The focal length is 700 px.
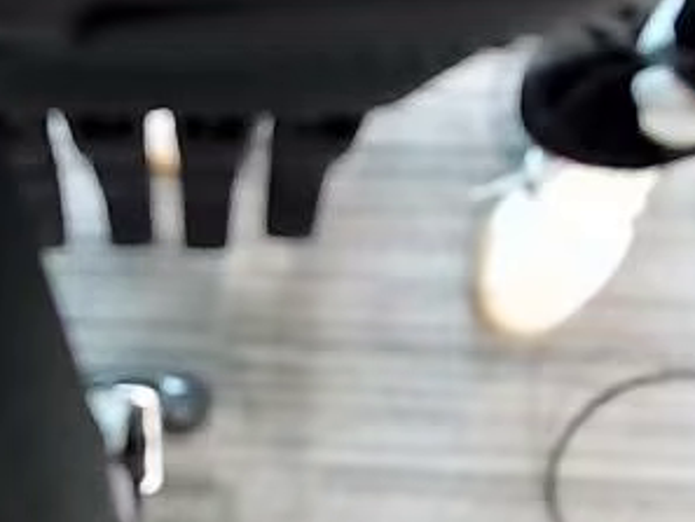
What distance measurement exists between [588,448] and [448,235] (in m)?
0.22

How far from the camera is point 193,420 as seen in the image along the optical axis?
60.8 cm

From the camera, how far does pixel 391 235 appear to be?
0.65 metres

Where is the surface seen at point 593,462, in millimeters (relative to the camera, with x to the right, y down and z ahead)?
(210, 176, 676)

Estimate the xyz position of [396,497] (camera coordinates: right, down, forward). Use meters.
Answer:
(0.041, 0.208, 0.645)

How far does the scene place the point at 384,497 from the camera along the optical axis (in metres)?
0.64

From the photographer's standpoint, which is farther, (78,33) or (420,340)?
(420,340)

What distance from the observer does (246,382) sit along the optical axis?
622 millimetres

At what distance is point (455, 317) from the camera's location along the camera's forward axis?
65.5 cm

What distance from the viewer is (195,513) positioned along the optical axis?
613mm

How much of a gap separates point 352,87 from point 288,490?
0.60 metres

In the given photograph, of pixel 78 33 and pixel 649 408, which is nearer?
pixel 78 33

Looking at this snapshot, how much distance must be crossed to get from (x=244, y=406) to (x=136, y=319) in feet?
0.41

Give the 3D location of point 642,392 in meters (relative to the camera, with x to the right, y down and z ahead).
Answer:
(0.252, 0.115, 0.686)

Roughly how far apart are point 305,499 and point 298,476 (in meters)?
0.02

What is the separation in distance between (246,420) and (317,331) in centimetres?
10.1

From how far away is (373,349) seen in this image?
64.2 cm

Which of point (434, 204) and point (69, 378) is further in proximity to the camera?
point (434, 204)

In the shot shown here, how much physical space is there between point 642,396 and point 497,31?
2.231 feet

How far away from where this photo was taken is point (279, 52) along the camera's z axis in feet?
0.21

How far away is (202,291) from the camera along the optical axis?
2.019ft
